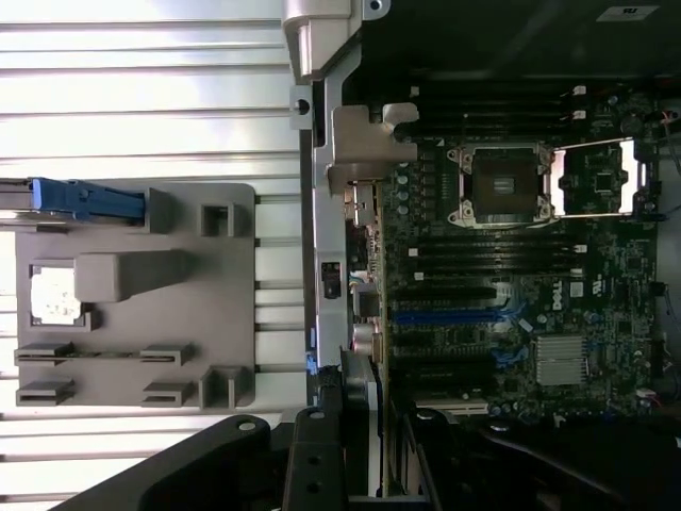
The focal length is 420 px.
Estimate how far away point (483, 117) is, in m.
0.36
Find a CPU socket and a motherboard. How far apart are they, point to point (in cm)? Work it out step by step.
CPU socket: at (504, 178), depth: about 36.8 cm
Motherboard: at (518, 236), depth: about 37.1 cm
Gap across the image: about 5.3 cm
Depth gap = 37.1 - 36.8 = 0.3 cm
Distance = sqrt(gap across the image^2 + depth gap^2) = sqrt(5.3^2 + 0.3^2) = 5.3 cm
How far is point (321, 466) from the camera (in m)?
0.08
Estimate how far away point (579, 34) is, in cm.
28.5
